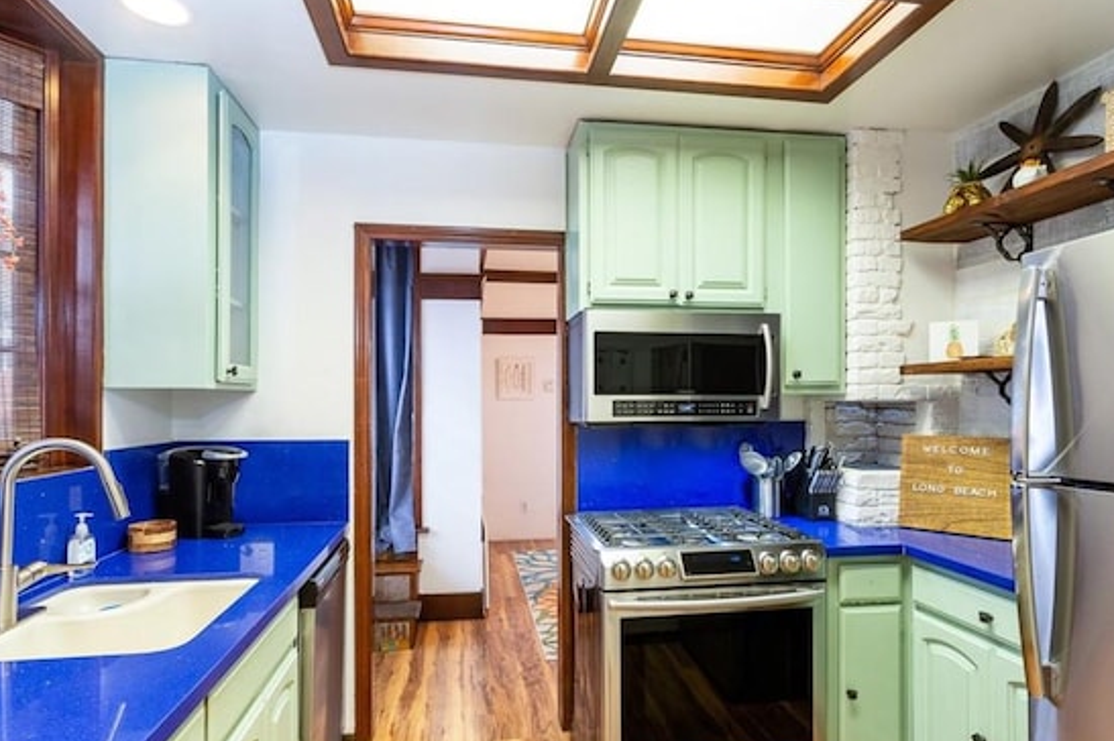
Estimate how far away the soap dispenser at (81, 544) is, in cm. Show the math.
Edge pixels: (80, 511), (82, 572)
Actual size ~ 16.7 cm
Size in pixels = sqrt((82 - 80)**2 + (572 - 511)**2) = 61 px
Focal length ~ 610 px
Depth = focal length * actual size / size in pixels = 610 * 16.7 / 61 = 167.0 cm
